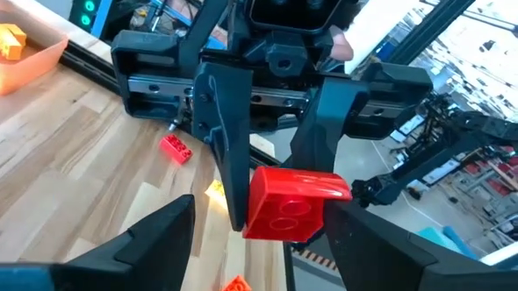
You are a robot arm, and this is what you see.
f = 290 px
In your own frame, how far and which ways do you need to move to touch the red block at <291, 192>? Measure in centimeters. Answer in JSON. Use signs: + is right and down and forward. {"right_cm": 1.0, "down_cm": -0.7, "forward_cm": 0.1}
